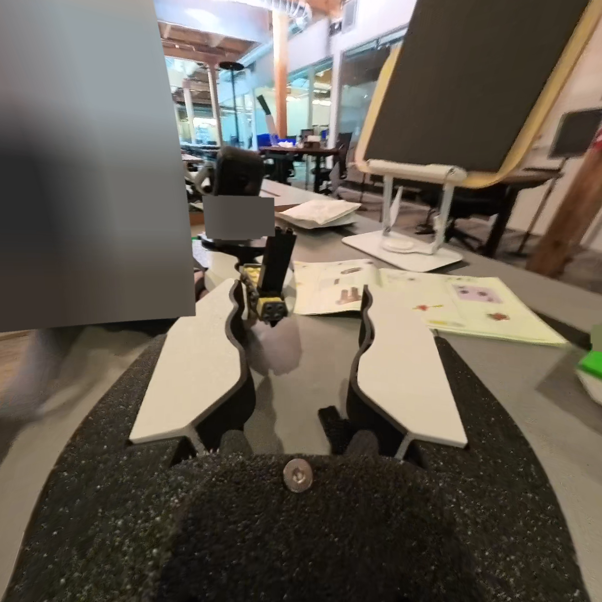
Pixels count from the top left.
3D dist the spot at pixel (551,125) to the spot at pixel (472,316) (m): 3.926
closer to viewer the spot at pixel (547,408) vs the spot at pixel (474,104): spot at pixel (547,408)
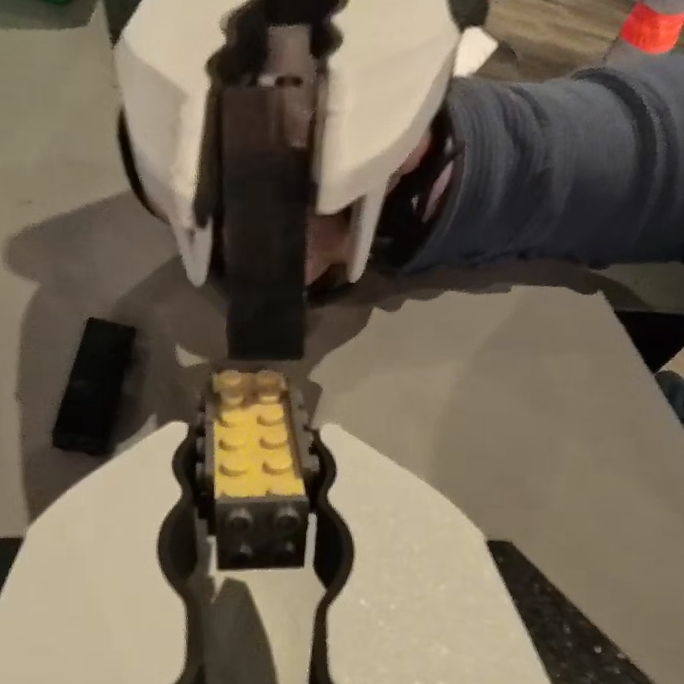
3D dist the spot at pixel (137,300) to the spot at pixel (204,333) (m): 0.028
closer to viewer the spot at pixel (261,281) vs the spot at pixel (204,333): spot at pixel (261,281)
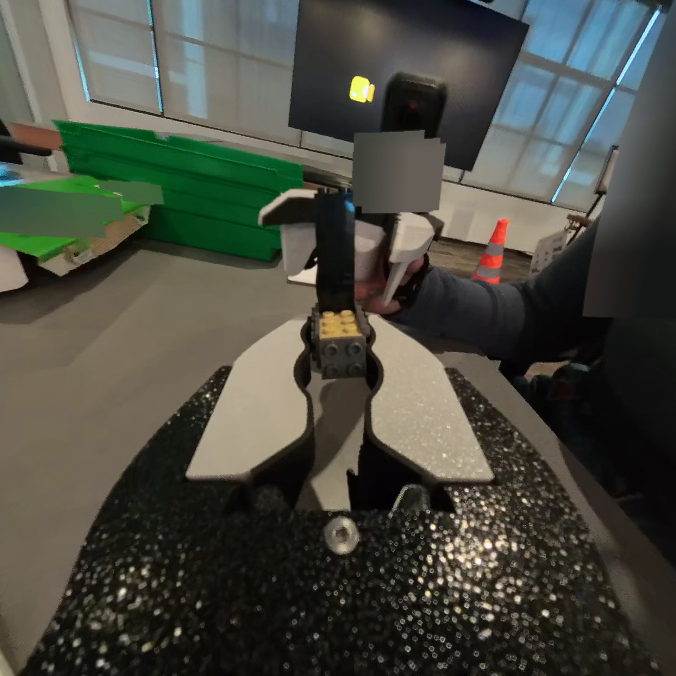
3D dist the spot at pixel (284,77) to the spot at pixel (445,237) (m): 2.675
closer to viewer the spot at pixel (1,349) vs the spot at pixel (621,64): spot at pixel (1,349)
